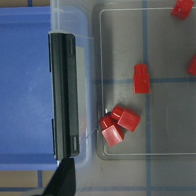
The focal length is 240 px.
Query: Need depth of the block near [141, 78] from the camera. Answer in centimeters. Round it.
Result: about 46 cm
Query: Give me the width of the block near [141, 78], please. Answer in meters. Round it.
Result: about 0.03 m
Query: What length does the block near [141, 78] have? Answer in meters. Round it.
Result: about 0.06 m
